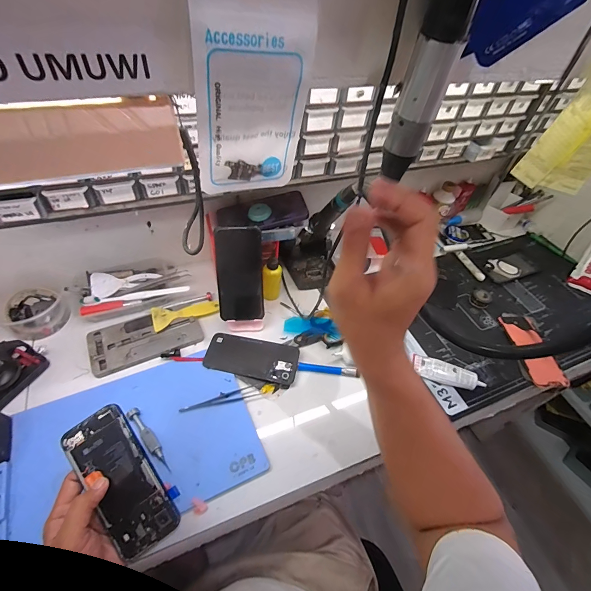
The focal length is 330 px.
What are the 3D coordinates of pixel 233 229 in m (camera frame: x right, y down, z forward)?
(-0.103, -0.109, 0.544)

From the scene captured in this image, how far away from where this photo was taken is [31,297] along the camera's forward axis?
1.956 ft

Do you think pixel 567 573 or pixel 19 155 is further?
pixel 567 573

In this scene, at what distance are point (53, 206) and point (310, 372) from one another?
0.443 m

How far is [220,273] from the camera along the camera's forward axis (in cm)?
56.1

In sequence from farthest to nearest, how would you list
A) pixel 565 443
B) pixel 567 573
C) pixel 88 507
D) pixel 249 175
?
pixel 565 443 > pixel 567 573 > pixel 88 507 > pixel 249 175

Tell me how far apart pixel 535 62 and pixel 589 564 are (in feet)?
5.076

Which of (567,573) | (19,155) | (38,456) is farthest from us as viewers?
(567,573)

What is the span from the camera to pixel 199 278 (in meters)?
0.656

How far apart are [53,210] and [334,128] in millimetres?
394

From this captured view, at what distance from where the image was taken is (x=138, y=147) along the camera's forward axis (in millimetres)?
216

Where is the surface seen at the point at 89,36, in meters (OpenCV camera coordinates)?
(-0.111, -0.140, 0.178)

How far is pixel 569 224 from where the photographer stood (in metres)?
0.848

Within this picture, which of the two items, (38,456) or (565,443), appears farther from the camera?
(565,443)

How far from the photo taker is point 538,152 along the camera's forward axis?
1.303 feet

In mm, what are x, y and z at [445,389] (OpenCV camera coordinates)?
(263, 165, 574)

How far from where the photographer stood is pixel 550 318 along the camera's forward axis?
711 mm

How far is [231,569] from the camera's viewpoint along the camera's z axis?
504 mm

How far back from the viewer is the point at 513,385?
0.593m

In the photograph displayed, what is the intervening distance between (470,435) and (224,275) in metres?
1.240

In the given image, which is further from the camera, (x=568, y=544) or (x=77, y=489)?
(x=568, y=544)

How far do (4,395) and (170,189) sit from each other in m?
0.393

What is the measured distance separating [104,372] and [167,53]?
0.491 m
